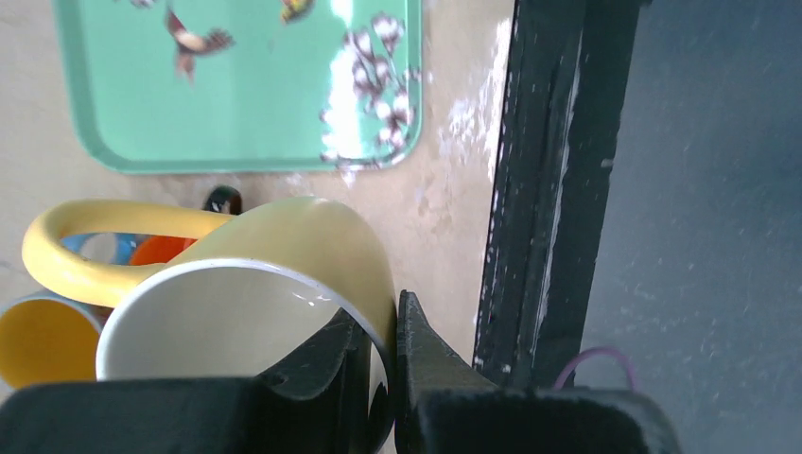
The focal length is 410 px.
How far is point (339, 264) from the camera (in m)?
0.116
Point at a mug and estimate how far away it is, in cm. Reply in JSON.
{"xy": [284, 241], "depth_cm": 11.3}
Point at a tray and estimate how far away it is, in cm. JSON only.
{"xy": [132, 113], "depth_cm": 36.5}
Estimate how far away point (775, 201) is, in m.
0.406
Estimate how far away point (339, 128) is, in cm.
37.6
